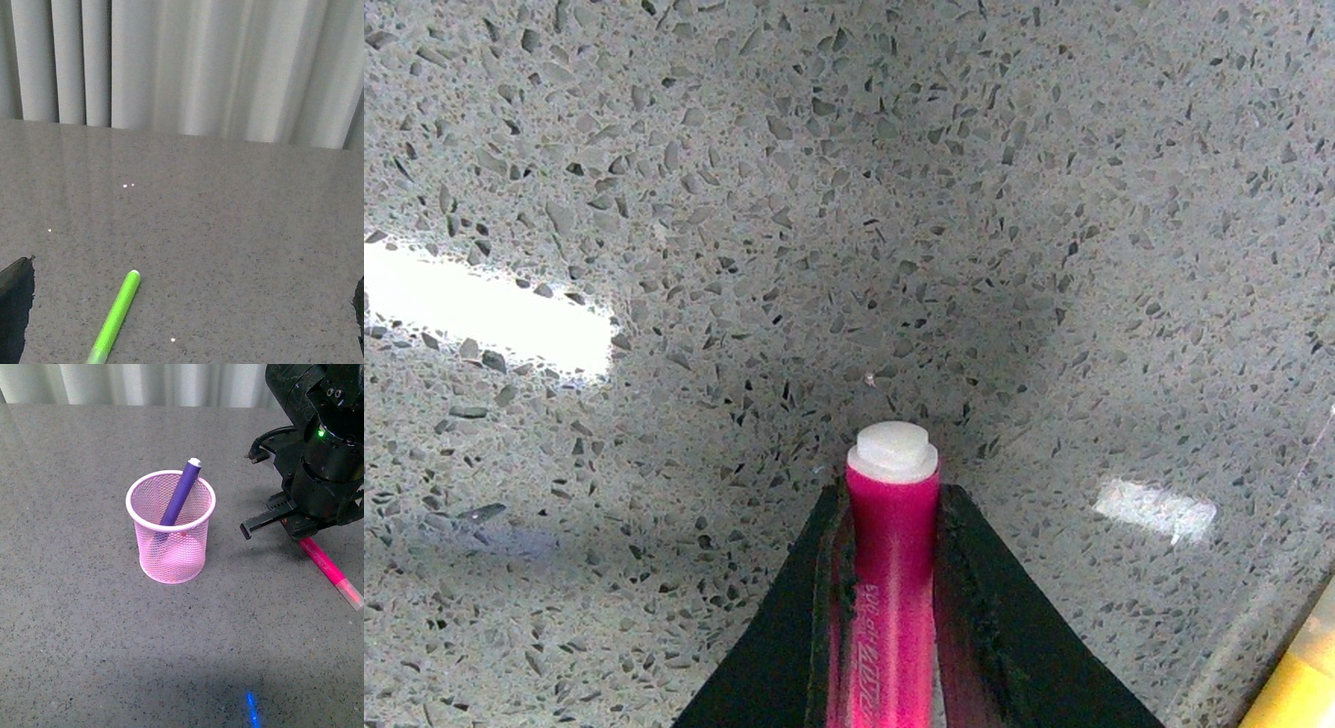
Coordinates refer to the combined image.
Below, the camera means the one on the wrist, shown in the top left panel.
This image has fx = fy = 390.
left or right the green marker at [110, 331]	left
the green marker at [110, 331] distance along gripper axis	0.161 m
